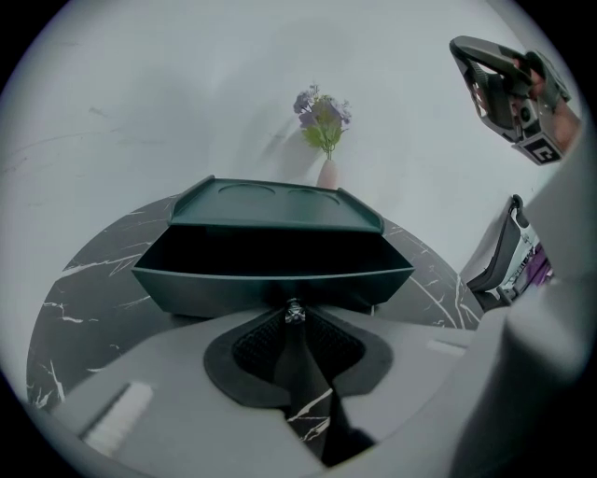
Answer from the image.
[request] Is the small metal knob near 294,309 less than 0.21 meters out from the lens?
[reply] Yes.
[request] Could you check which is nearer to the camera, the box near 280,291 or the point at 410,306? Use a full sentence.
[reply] The nearer to the camera, of the box near 280,291 and the point at 410,306, is the box near 280,291.
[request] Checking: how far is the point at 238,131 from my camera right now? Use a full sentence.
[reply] The point at 238,131 has a depth from the camera of 0.396 meters.
